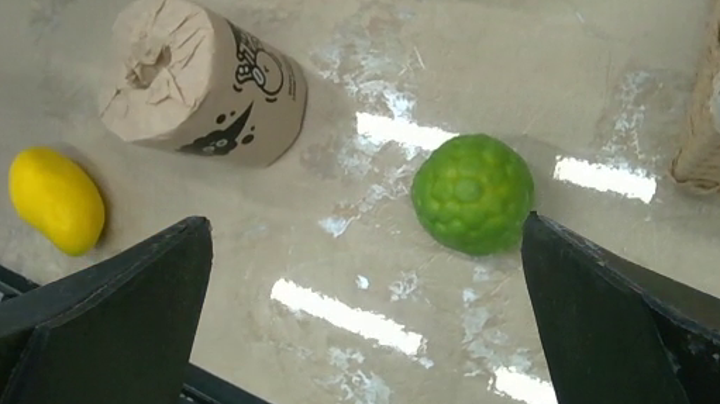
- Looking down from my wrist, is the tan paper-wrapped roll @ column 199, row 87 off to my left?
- yes
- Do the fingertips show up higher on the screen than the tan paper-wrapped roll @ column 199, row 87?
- no
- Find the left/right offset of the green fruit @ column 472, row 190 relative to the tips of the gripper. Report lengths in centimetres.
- right 5.9 centimetres
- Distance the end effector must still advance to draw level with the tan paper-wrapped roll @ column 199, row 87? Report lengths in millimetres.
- around 172 millimetres
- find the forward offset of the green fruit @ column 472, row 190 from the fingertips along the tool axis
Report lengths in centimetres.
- around 10.4 centimetres
